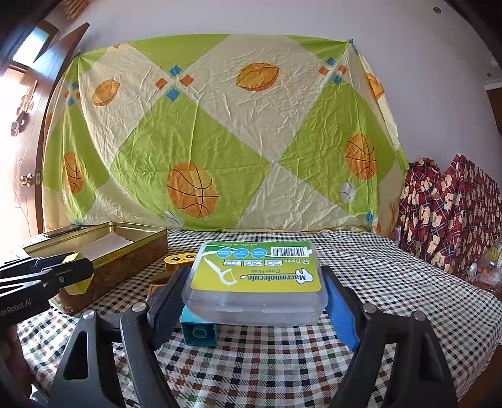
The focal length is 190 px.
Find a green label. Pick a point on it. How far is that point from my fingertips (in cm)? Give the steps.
Where the fingertips would meet: pixel (254, 269), depth ≈ 12.9 cm
Green label: pixel (229, 266), depth ≈ 10.6 cm
Ahead = object depth − fingertip depth = 10.6 − 12.9 = -2.3 cm
Right of the fingertips ≈ -1.5 cm
Down from the fingertips ≈ -0.8 cm
Total distance = √(ahead² + right² + down²) = √((-2.3)² + (-1.5)² + (-0.8)²) = 2.9 cm
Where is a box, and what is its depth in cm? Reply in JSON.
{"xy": [114, 266], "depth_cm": 21.7}
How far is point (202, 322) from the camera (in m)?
0.141
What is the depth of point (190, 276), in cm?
10.1
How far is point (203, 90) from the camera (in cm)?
48.6
